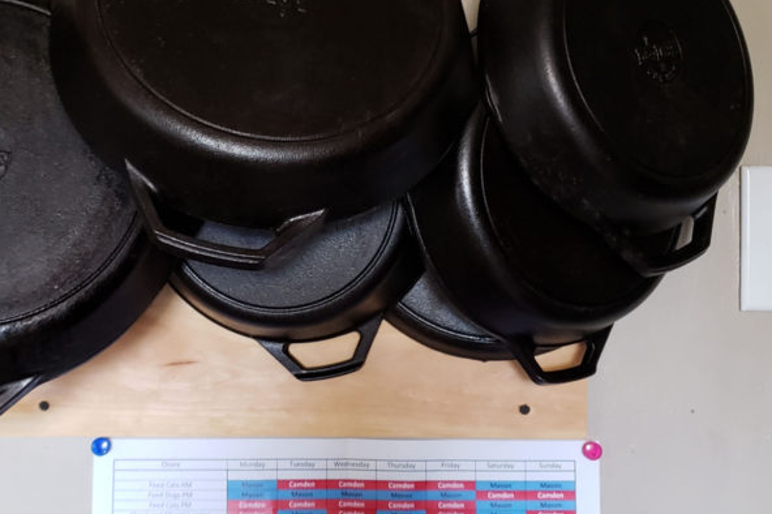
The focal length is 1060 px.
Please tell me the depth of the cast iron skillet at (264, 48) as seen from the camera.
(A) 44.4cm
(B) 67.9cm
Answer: B
